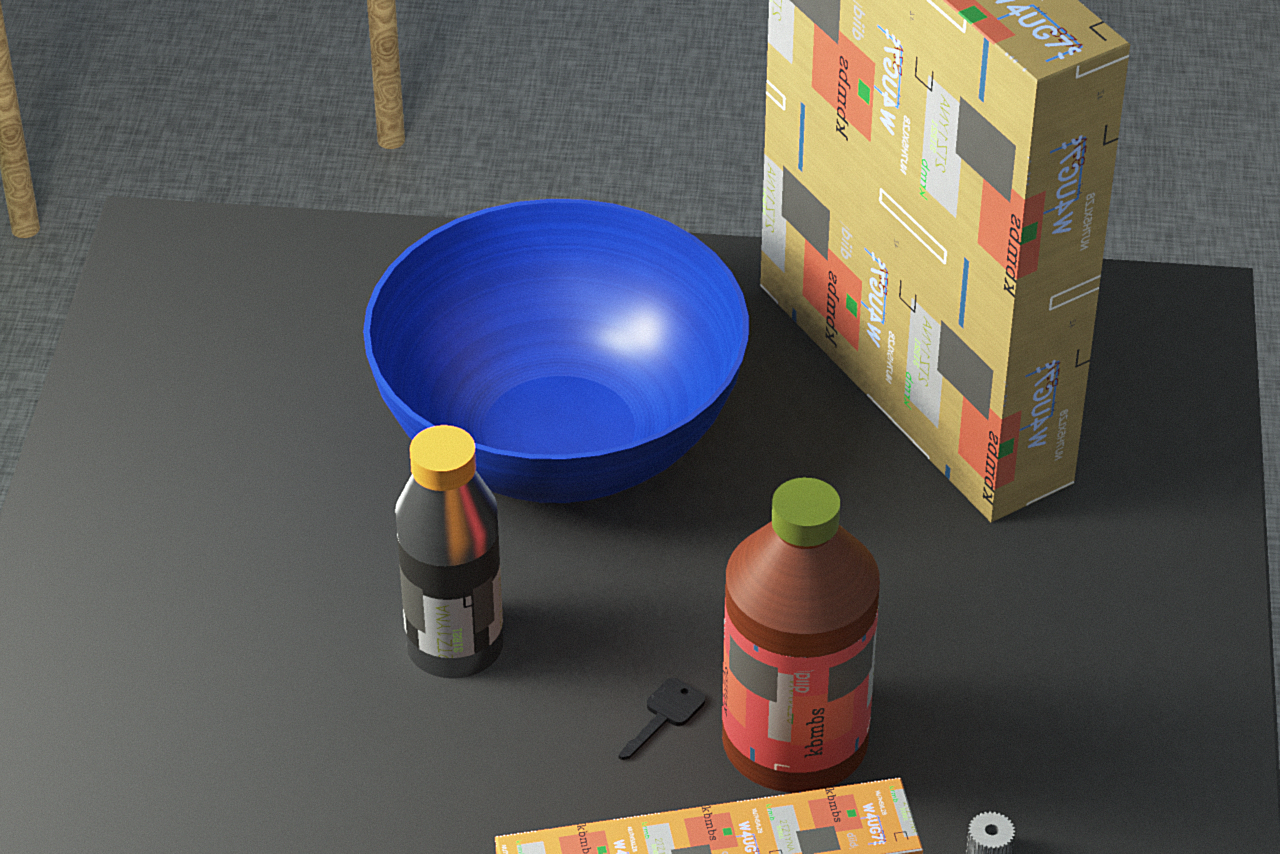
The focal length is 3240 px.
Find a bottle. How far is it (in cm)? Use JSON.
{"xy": [799, 645], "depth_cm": 145.2}
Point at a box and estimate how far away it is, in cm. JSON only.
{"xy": [948, 218], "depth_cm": 156.8}
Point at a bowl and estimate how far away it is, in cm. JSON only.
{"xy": [559, 343], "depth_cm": 173.1}
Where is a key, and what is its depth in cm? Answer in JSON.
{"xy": [666, 711], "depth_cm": 155.7}
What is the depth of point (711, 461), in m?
1.683
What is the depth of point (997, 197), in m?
1.520
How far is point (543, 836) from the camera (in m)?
1.396
